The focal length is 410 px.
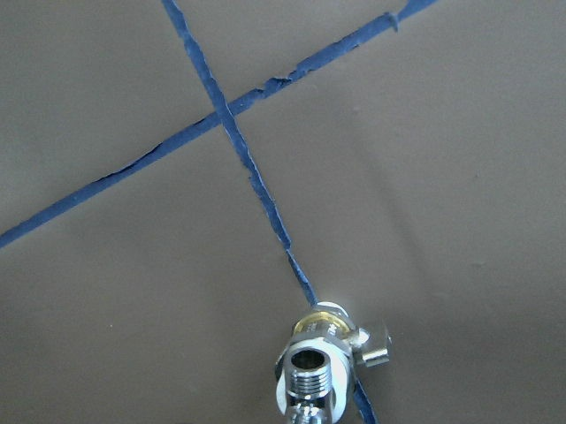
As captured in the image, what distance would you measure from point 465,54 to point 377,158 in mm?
83

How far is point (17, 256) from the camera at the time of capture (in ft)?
1.084

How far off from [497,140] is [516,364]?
0.144 metres

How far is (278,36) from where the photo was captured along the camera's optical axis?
27.6 centimetres

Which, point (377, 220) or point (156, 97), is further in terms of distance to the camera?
point (156, 97)

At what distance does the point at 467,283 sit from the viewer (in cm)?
26.6

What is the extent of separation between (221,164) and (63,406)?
0.241 m

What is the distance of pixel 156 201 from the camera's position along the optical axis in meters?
0.303

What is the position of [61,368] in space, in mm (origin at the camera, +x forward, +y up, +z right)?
(331, -128, -181)

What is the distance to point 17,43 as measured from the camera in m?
0.315

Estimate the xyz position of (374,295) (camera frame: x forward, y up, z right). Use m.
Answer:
(0.278, -0.058, 0.061)

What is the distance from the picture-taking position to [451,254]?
266 mm

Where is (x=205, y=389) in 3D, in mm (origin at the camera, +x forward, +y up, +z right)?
(307, -135, -59)

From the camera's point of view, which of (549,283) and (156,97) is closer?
(549,283)

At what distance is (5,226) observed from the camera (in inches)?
12.99

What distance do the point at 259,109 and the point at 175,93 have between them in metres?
0.063

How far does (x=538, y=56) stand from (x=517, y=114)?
0.036 meters

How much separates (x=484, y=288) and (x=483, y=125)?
0.104 m

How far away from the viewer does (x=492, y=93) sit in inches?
9.99

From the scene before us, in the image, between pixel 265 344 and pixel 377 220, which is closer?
pixel 377 220

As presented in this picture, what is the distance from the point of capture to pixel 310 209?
0.281 meters
